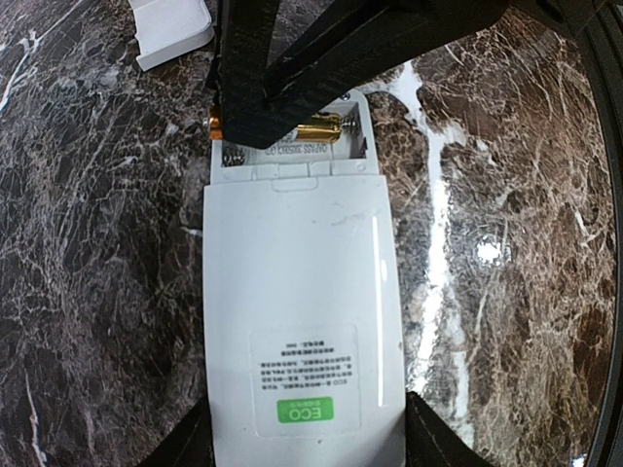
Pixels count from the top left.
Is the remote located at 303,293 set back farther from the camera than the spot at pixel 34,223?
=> No
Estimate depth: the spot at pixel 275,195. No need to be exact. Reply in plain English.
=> Looking through the camera, the spot at pixel 275,195 is about 9 centimeters away.
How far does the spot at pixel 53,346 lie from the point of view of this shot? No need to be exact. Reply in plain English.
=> Looking through the camera, the spot at pixel 53,346 is about 10 centimeters away.
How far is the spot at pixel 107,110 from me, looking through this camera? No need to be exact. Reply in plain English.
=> In camera coordinates, the spot at pixel 107,110 has a depth of 12 centimeters.
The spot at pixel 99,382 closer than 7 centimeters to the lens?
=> No
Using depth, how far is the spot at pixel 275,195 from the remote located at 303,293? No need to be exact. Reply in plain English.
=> The distance from the spot at pixel 275,195 to the remote located at 303,293 is 3 centimeters.
